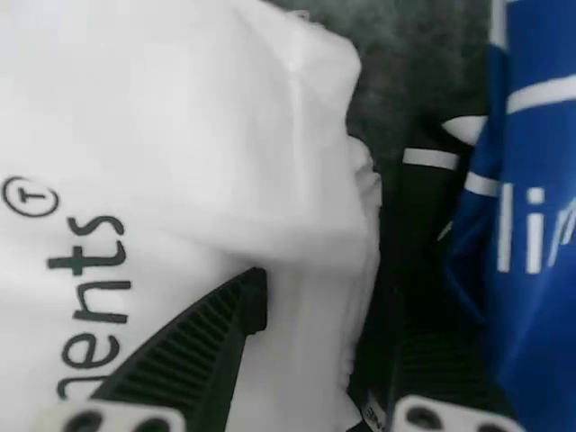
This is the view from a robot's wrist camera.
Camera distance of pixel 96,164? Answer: 11.5 centimetres
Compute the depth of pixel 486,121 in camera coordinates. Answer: 10.8 centimetres
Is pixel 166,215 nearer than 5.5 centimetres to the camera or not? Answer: No
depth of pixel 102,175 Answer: 11.6 centimetres
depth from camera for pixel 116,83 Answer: 11.3 centimetres
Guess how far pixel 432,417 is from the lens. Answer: 7.3 centimetres
